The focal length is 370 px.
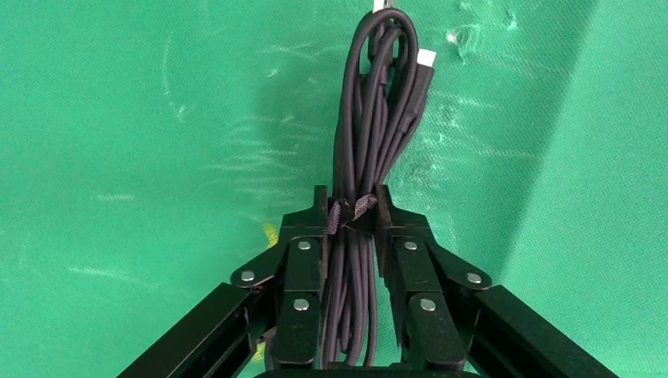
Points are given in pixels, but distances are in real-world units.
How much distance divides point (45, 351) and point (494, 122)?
0.841ft

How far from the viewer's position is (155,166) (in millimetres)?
178

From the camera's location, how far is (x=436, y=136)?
0.549 ft

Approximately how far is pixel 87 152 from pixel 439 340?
0.180 m

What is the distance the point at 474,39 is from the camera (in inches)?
6.30

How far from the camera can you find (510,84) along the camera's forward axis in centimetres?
16.2

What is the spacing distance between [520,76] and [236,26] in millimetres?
127

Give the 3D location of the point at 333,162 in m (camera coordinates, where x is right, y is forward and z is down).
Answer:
(0.000, 0.160, -0.011)

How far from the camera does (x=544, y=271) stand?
0.173m

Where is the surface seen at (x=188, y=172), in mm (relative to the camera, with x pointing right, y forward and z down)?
(-70, 178, -8)

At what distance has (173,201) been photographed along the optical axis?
7.09 inches

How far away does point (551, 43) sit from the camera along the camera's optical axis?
158mm

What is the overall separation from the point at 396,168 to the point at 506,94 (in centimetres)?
5.7

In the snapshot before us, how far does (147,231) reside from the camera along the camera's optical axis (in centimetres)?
18.3

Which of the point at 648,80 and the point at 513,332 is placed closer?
the point at 513,332

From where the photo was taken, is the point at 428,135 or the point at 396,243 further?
the point at 428,135

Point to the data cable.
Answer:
(370, 135)
